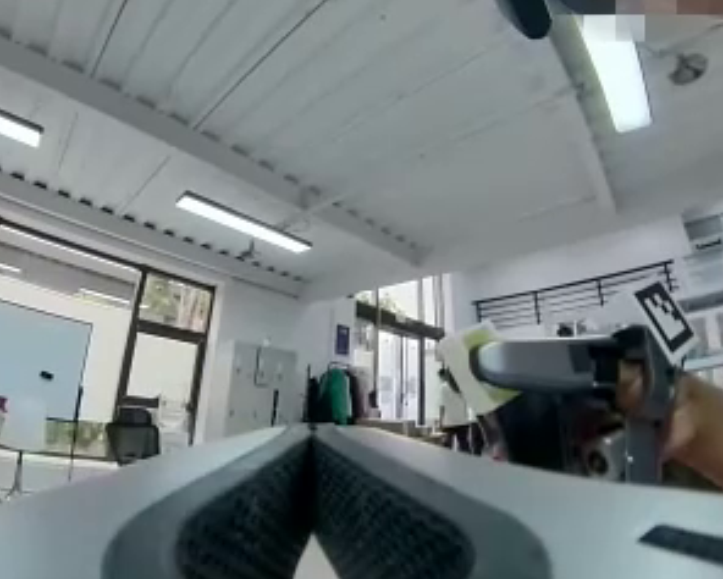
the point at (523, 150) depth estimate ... 237 centimetres
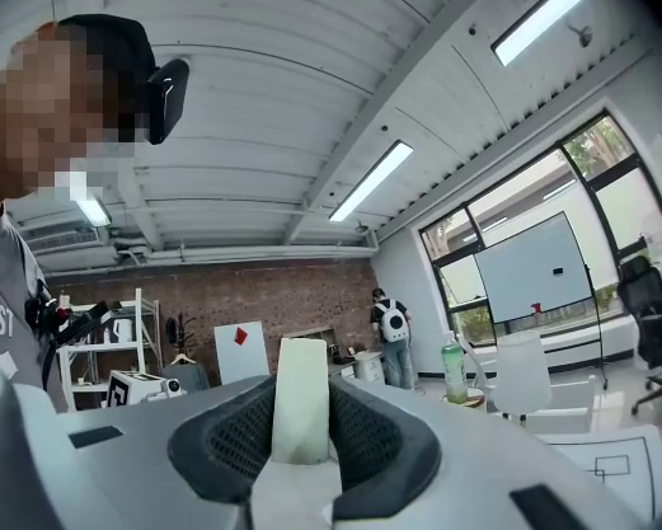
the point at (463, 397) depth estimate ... 43 centimetres
